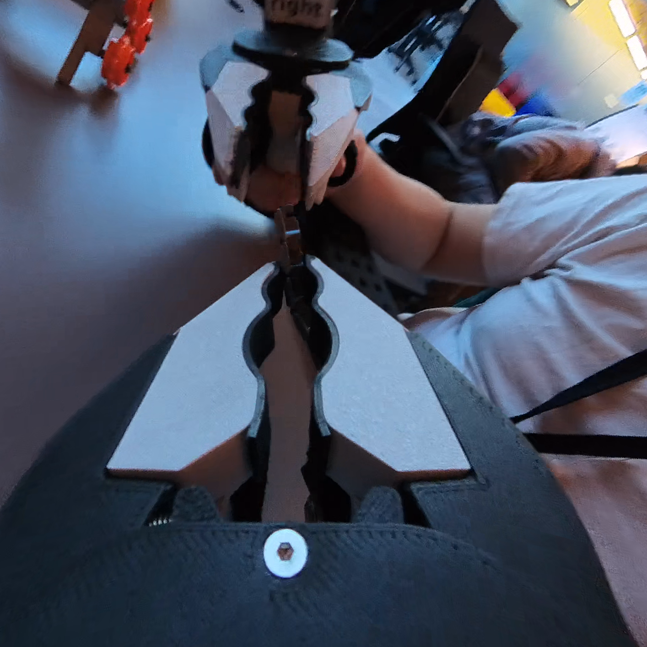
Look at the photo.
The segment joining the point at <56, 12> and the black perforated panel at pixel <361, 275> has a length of 0.339 meters.
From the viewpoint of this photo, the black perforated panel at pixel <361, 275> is 0.333 meters away.
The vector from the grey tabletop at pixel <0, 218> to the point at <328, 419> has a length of 0.210 meters.
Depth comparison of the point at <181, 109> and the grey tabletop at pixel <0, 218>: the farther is the point at <181, 109>.
